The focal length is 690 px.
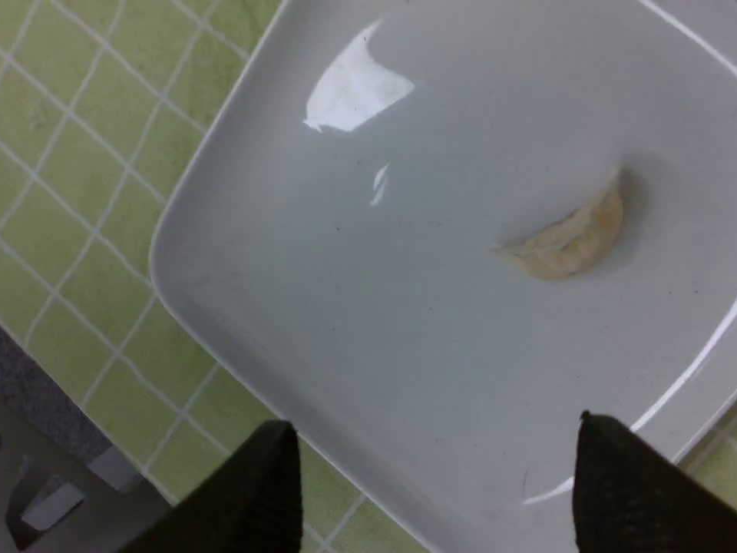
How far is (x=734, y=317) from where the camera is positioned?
0.844 feet

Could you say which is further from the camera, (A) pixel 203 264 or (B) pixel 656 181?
(A) pixel 203 264

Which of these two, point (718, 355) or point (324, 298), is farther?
point (324, 298)

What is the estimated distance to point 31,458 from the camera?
0.536 meters

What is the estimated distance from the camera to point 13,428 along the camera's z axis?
1.673 feet

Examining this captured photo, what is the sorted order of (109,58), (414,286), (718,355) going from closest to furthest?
(718,355)
(414,286)
(109,58)

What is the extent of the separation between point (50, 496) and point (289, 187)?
1.396 ft

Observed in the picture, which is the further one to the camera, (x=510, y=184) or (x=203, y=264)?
(x=203, y=264)

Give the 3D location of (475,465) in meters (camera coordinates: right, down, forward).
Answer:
(0.047, 0.082, 0.300)

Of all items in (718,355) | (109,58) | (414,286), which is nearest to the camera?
(718,355)

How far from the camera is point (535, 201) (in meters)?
0.283

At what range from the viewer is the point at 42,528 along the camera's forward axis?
598 mm

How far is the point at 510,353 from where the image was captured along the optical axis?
291 mm

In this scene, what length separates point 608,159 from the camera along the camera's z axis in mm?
272

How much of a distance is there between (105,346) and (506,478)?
0.703 ft

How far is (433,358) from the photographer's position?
30.4 cm

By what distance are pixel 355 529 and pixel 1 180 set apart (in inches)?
10.26

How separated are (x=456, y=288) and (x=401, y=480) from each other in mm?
90

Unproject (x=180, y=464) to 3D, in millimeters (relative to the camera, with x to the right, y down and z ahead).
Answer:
(-95, 95, 358)

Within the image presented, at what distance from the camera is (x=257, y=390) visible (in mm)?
319

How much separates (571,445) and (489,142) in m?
0.131

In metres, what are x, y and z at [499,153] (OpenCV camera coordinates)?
(0.054, -0.051, 0.287)

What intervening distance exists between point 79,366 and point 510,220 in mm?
239
